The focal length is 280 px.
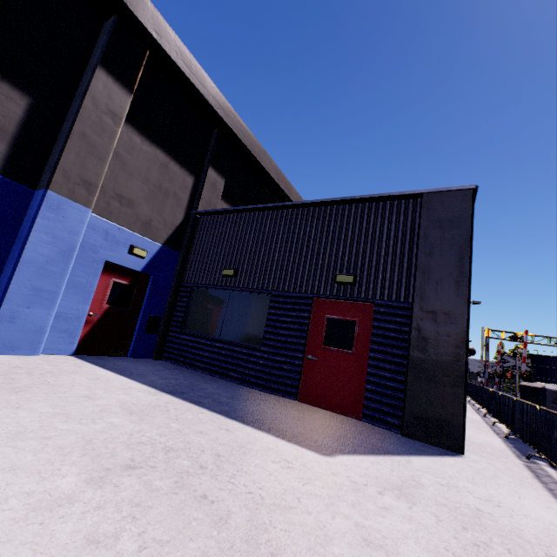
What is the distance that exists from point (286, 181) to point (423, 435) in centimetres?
1215

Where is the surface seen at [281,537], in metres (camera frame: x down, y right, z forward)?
(1.79, 0.02, 1.93)

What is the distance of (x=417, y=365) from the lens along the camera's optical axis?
5.31m

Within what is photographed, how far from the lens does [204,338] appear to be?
27.0 ft

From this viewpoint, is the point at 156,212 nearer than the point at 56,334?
No

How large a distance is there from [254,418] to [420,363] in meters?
3.25

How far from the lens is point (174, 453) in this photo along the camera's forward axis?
9.30 feet

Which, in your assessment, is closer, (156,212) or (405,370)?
(405,370)

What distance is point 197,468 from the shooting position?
8.64ft

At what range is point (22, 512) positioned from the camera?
1714 millimetres

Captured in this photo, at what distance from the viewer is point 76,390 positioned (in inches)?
167

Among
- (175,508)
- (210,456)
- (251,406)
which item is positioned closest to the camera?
(175,508)

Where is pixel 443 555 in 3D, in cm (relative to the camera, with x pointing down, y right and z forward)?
(205, 122, 206)

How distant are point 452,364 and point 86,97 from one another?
9.81 m

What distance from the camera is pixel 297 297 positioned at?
717 centimetres

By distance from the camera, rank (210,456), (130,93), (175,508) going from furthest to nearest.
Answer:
(130,93) → (210,456) → (175,508)

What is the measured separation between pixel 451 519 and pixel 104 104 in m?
9.91

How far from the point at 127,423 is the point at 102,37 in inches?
359

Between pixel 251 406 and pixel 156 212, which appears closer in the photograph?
pixel 251 406

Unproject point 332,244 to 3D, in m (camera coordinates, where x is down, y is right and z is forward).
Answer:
(-0.88, 1.39, 7.10)

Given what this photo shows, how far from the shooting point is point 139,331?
836 cm

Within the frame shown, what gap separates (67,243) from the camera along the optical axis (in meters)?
6.45

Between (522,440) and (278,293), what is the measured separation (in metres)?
6.99
